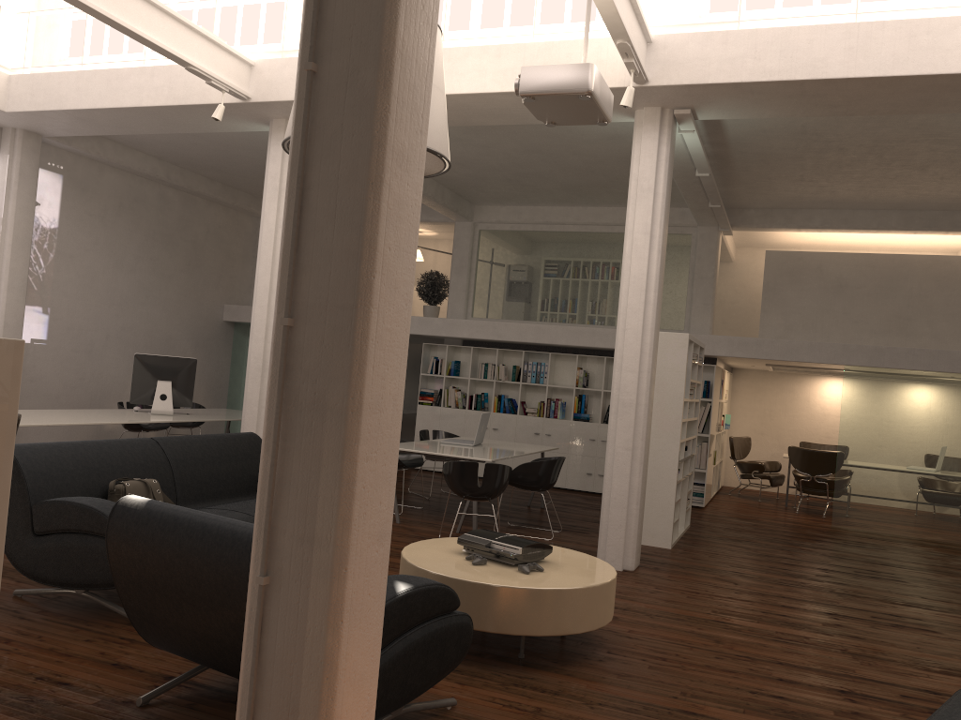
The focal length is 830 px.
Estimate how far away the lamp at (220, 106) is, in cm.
962.2
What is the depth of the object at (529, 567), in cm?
598.3
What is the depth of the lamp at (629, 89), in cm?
794.5
